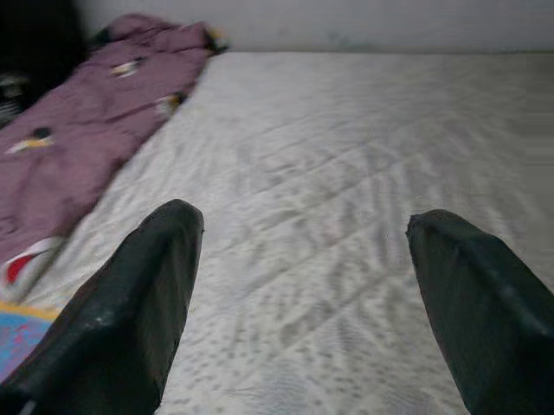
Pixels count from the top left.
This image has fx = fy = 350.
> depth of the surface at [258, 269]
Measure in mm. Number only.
541
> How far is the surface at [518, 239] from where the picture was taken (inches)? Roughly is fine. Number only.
23
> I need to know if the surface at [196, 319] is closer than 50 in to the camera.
Yep
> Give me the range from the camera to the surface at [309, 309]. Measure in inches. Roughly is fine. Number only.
19
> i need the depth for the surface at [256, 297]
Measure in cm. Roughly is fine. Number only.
50
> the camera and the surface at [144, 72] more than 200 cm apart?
Nope
